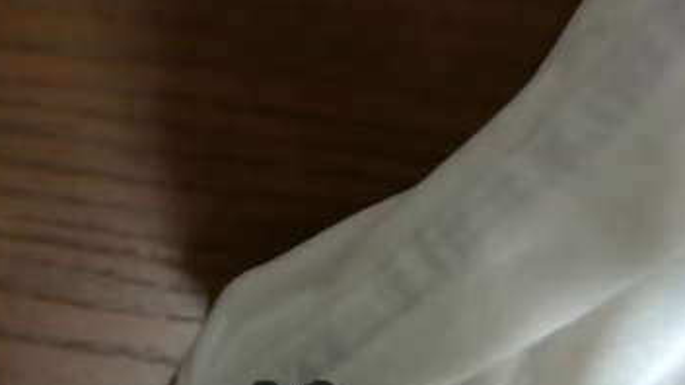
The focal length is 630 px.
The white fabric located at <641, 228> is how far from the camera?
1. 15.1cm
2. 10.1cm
2

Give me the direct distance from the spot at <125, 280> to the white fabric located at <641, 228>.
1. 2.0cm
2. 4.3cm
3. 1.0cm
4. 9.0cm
4

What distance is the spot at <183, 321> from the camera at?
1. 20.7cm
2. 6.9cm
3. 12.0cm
3

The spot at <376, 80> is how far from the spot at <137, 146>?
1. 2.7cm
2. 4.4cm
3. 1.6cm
2

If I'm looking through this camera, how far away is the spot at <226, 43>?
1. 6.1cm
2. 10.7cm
2

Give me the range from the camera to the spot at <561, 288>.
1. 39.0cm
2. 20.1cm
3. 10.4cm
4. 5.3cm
3

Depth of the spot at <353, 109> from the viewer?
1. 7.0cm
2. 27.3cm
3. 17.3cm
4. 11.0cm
4

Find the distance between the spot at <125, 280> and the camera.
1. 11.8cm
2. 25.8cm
1

